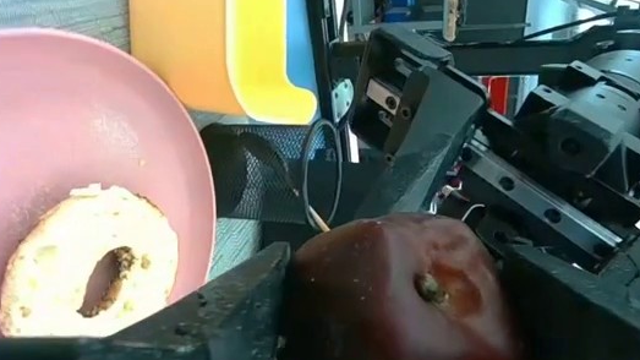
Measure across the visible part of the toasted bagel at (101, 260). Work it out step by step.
Physical size ≈ 9.0 cm
Opposite edges: (9, 260), (176, 260)
Apparent size = 176 - 9 = 167 px
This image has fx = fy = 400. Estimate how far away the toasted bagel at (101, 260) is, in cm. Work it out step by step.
Depth = focal length * physical size / apparent size = 400 * 9.0 / 167 = 21.6 cm
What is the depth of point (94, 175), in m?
0.22
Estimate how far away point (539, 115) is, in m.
0.15
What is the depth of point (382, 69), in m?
0.18
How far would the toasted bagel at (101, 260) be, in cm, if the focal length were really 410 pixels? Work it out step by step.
Depth = focal length * physical size / apparent size = 410 * 9.0 / 167 = 22.1 cm
